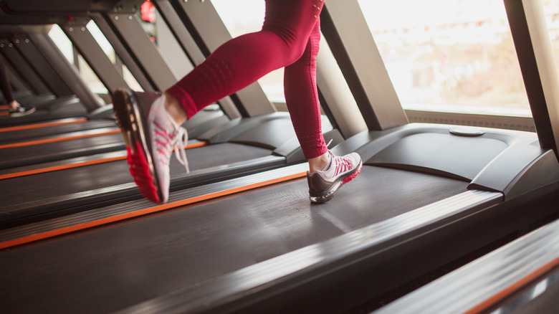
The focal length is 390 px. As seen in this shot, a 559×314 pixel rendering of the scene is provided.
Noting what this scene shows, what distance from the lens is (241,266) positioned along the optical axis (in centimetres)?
108

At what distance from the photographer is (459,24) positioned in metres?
2.92

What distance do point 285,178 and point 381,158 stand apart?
1.73 ft

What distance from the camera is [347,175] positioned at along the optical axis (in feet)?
4.98

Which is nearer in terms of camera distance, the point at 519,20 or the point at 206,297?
the point at 206,297

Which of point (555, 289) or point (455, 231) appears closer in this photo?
point (555, 289)

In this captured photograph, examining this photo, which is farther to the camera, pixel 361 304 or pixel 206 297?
pixel 361 304

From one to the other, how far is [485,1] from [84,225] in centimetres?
279

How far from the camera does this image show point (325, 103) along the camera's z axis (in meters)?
2.47

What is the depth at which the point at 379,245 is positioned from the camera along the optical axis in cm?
112

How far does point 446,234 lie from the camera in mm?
1264

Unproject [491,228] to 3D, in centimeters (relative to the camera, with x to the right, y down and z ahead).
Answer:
(76, 26, 139)

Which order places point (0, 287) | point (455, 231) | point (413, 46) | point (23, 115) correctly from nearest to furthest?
point (0, 287) < point (455, 231) < point (413, 46) < point (23, 115)

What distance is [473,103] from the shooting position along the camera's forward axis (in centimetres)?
297

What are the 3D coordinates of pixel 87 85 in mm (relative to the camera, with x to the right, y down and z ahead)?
(-2943, -1090, 5898)

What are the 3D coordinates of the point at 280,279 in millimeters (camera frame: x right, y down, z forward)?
(3, 309, 970)

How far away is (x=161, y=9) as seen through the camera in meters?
3.21

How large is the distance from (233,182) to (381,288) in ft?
3.32

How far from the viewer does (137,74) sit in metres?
4.78

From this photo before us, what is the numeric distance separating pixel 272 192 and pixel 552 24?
1.77m

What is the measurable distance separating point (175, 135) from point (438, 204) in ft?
3.14

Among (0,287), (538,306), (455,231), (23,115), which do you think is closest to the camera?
(538,306)

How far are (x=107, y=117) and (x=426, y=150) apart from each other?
15.5ft
